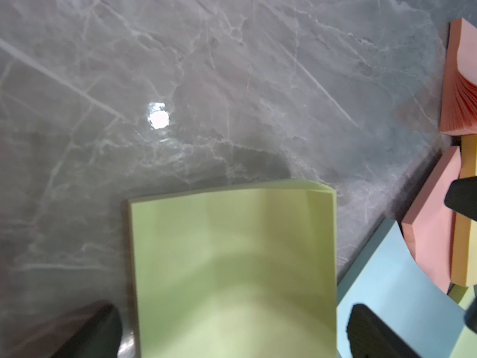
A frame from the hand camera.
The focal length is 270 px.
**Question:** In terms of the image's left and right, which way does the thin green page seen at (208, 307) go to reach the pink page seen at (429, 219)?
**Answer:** right

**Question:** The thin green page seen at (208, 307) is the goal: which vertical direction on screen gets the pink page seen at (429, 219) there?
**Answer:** down

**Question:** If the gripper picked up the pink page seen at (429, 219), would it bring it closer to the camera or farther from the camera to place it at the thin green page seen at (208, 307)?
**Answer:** closer

